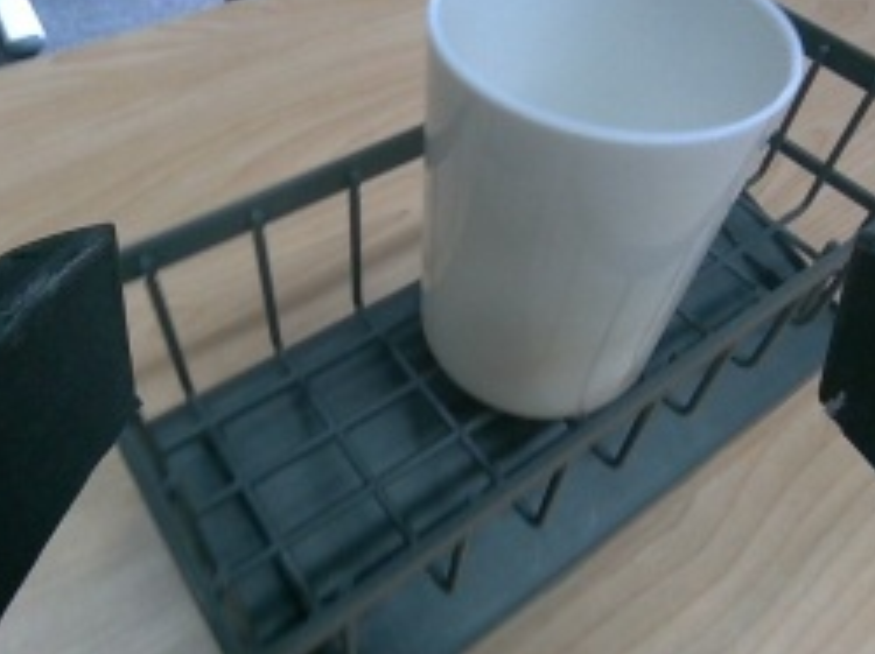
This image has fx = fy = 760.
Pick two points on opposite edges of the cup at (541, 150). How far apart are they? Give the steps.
Actual size ≈ 6.7 cm
Opposite edges: (428, 88), (710, 243)
Size in pixels = √((710 - 428)² + (243 - 88)²) = 322 px
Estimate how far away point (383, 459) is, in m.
0.207
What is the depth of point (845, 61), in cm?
23.3
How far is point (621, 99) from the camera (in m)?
0.191
